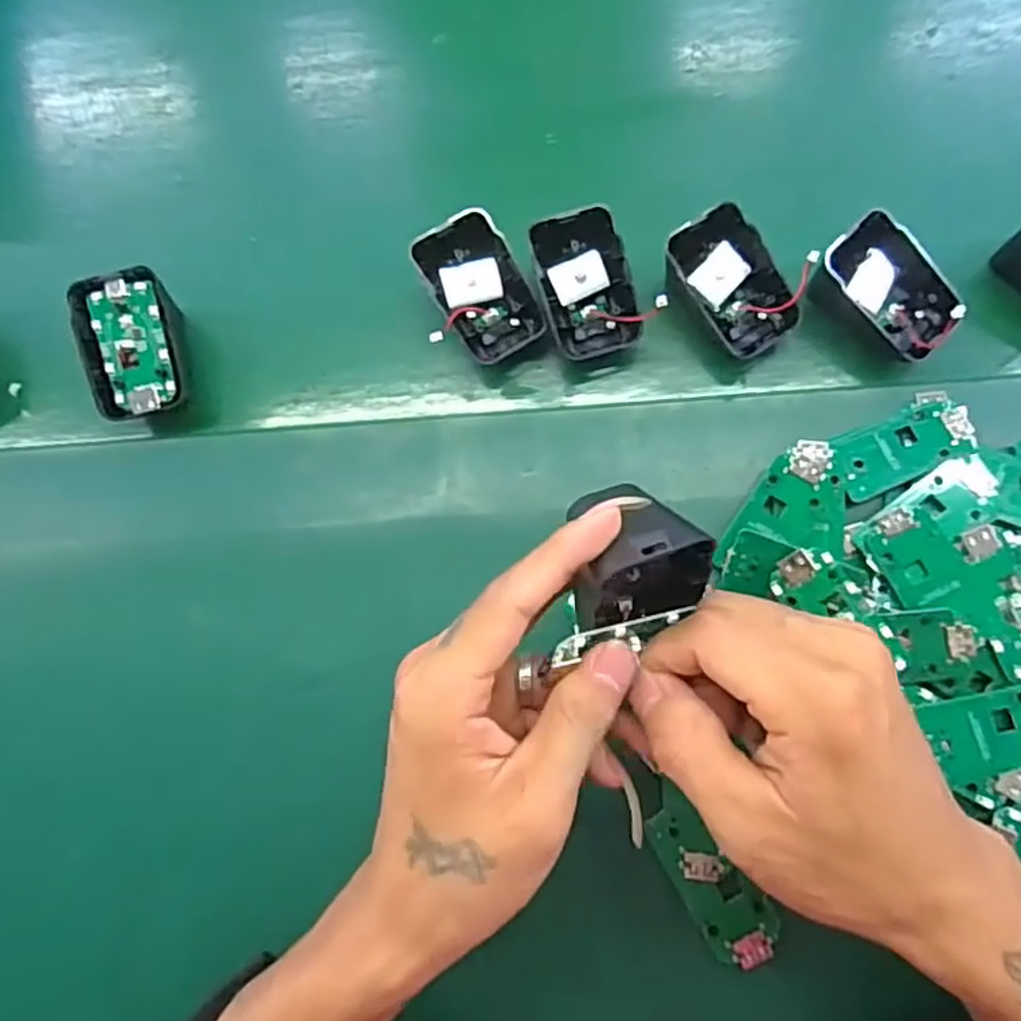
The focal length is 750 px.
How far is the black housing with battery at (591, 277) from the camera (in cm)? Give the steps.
Endpoints: (566, 213), (604, 360)
Actual size: about 7.5 cm
Size in pixels = sqrt((604 - 566)^2 + (360 - 213)^2) = 152 px
Distance from the camera = focal length * actual size / size in pixels = 750 * 7.5 / 152 = 37.0 cm
